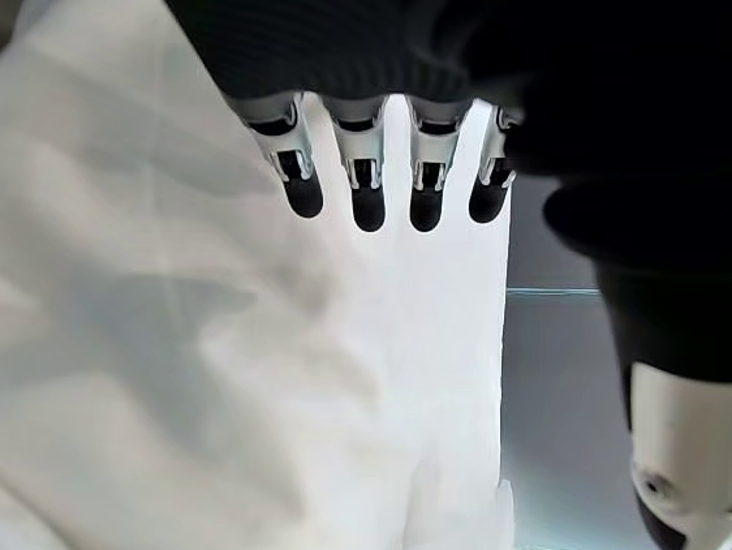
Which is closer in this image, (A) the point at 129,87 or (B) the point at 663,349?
(B) the point at 663,349

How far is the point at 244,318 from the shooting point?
0.14 metres

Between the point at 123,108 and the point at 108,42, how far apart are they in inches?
0.71

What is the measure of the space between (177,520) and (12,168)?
102 mm

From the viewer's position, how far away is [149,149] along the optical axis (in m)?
0.13

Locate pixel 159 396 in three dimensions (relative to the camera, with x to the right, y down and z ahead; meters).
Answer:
(-0.062, 0.037, 0.125)

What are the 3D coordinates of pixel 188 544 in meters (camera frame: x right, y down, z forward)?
(-0.051, 0.078, 0.118)

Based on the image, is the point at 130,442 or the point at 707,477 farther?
the point at 130,442

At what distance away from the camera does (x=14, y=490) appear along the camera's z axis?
0.239ft

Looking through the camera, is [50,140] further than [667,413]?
Yes

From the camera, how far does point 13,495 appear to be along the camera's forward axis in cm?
7.2

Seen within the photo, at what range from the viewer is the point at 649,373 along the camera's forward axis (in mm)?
67

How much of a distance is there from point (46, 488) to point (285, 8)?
0.09 m

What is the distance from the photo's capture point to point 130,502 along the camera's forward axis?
0.09 m

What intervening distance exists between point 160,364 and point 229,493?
48 mm

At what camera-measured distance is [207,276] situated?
138 millimetres

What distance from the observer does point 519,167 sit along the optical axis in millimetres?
70

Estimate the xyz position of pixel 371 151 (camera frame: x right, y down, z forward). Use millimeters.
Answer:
(2, -37, 126)

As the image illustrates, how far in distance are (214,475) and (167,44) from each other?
13.6 cm

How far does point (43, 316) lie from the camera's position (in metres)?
0.11

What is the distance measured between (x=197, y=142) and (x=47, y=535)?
11.0cm
